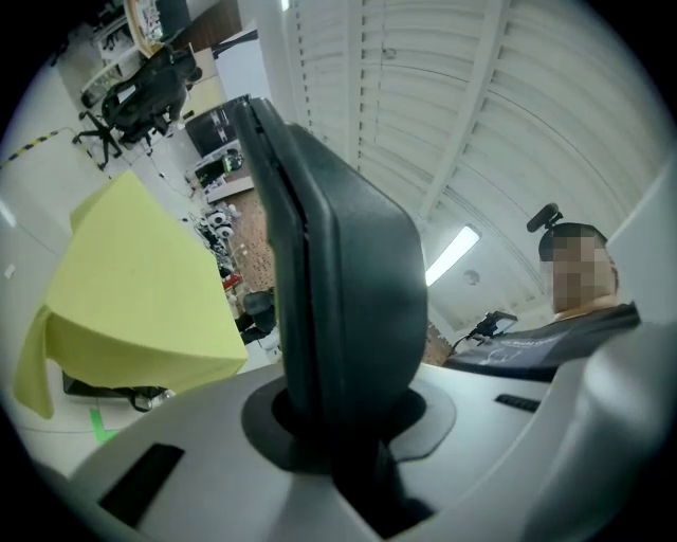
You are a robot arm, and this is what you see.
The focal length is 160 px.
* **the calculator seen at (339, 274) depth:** 0.2 ft.
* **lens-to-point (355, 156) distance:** 7.5 ft.
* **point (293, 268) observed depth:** 0.2 ft.
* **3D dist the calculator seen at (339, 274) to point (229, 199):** 18.6 ft.
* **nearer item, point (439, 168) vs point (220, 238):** Point (439, 168).
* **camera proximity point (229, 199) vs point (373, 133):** Point (373, 133).
